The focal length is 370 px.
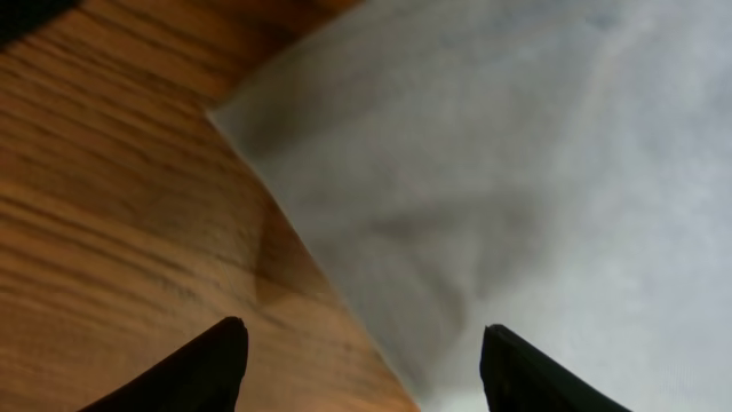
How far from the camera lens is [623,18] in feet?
0.273

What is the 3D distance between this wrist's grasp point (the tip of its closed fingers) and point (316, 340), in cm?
2.4

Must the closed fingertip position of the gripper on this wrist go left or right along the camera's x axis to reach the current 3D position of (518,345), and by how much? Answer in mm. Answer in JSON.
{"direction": "right", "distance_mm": 33}

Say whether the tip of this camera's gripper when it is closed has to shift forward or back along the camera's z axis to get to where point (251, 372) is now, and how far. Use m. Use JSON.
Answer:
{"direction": "forward", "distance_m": 0.021}

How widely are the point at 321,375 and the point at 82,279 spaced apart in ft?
0.245

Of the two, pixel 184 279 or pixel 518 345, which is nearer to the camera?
pixel 518 345

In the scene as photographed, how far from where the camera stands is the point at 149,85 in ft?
0.279

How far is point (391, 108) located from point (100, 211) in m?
0.079

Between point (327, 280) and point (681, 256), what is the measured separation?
0.102 meters

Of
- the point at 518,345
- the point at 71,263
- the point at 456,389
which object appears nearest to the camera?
the point at 518,345

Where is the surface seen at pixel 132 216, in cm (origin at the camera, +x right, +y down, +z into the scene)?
(-6.2, 0.3, 9.6)

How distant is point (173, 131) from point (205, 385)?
0.058 m

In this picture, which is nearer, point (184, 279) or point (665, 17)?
point (665, 17)

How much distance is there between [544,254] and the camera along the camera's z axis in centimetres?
10.5

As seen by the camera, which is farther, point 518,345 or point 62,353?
point 62,353

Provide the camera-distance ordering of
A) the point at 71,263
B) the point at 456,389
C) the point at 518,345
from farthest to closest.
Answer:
the point at 456,389 → the point at 71,263 → the point at 518,345

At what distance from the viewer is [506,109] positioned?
90 millimetres

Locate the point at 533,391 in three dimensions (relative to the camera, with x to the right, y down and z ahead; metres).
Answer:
(0.031, 0.034, 0.068)

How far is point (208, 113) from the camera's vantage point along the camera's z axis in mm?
88

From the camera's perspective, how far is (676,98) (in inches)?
3.55

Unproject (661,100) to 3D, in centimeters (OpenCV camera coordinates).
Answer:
(7.2, -2.6, 9.0)

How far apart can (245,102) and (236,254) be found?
4.1cm

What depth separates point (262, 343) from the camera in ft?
0.369

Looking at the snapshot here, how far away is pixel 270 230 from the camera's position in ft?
0.325

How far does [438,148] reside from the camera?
0.093 m

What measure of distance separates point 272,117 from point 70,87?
0.046 meters

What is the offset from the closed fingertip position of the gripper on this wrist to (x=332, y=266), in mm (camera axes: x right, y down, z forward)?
(-9, -17, 8)
